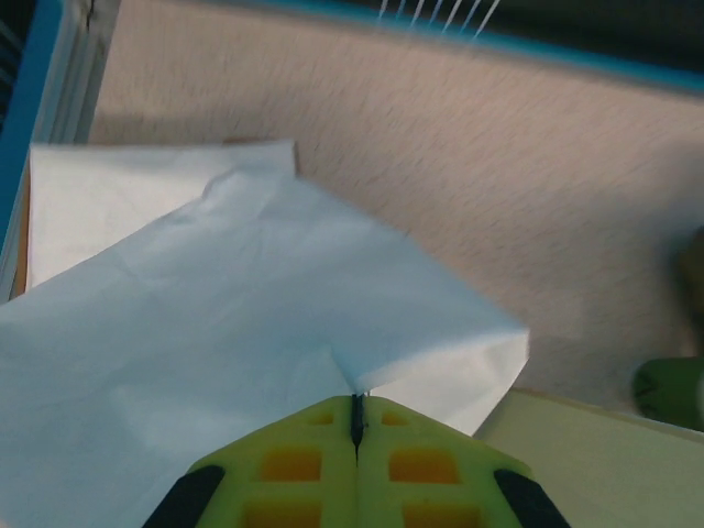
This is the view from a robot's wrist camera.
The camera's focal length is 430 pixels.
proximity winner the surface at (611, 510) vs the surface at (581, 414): surface at (611, 510)
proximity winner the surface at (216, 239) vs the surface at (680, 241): surface at (216, 239)
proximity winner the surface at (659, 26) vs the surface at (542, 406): surface at (542, 406)
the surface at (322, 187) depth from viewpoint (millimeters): 414
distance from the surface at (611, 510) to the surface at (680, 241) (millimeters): 357
